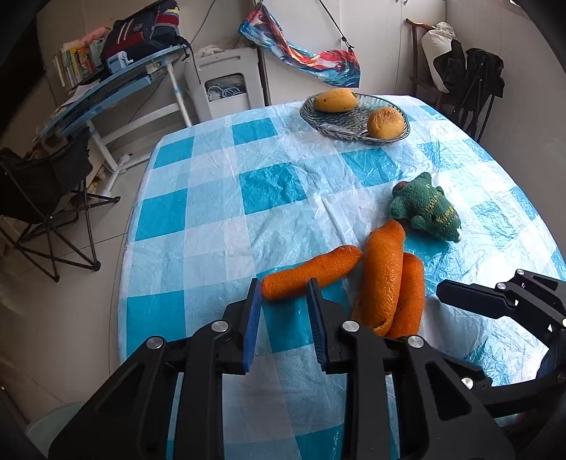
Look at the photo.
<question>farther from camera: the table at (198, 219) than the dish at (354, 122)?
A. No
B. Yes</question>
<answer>A</answer>
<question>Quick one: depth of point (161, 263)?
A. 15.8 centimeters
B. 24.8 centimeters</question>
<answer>A</answer>
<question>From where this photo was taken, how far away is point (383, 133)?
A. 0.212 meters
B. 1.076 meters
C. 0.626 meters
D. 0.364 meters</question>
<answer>A</answer>
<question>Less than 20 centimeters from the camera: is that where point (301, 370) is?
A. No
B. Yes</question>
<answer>B</answer>
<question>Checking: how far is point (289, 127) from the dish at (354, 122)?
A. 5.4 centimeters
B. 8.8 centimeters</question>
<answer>B</answer>
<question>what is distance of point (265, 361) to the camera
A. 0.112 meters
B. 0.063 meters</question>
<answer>A</answer>
